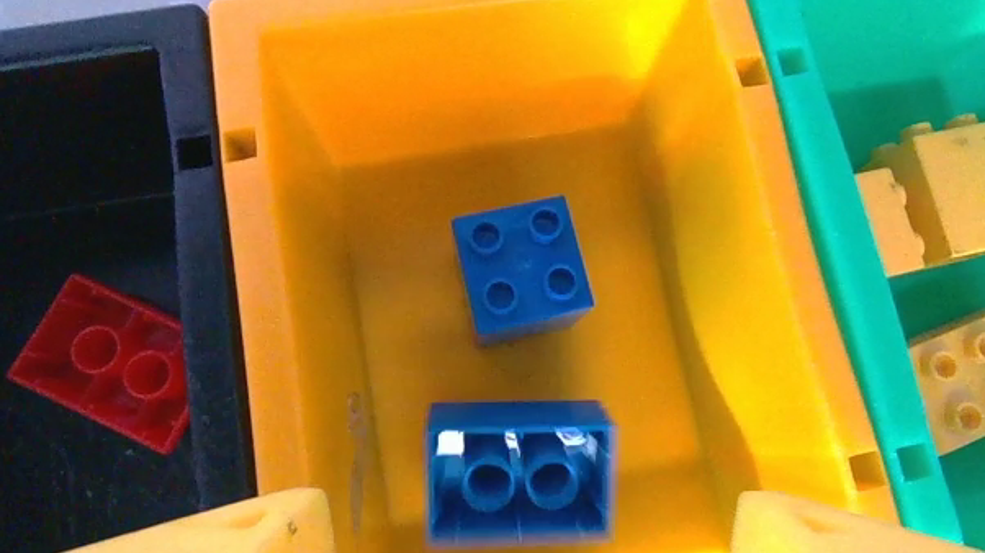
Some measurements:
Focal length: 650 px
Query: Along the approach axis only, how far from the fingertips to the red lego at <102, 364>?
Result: 71 mm
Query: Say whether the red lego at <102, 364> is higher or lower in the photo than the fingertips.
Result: Higher
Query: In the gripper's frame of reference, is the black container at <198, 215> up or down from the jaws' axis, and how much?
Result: Up by 21 mm
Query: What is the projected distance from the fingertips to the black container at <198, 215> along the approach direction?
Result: 49 mm
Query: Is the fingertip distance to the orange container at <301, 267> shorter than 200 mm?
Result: Yes
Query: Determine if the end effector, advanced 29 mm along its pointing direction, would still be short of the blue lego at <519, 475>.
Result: Yes
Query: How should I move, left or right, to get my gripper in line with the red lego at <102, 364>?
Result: Left
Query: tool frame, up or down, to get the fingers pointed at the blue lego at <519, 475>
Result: Down
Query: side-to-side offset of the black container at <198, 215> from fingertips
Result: Left by 68 mm
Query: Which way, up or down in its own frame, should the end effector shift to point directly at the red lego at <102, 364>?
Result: Down
